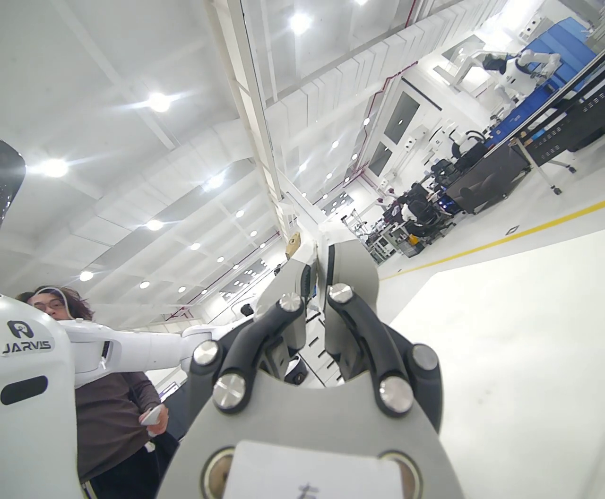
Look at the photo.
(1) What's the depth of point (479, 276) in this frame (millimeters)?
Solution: Around 562 millimeters.
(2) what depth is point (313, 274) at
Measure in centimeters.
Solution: Maybe 12.3 centimeters.
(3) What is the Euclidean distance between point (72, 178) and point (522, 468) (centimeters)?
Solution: ~430.5 centimeters
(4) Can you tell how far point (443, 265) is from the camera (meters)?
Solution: The camera is 3.279 meters from point (443, 265).
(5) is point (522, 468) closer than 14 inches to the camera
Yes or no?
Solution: Yes.
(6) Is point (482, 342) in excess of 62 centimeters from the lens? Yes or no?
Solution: No.
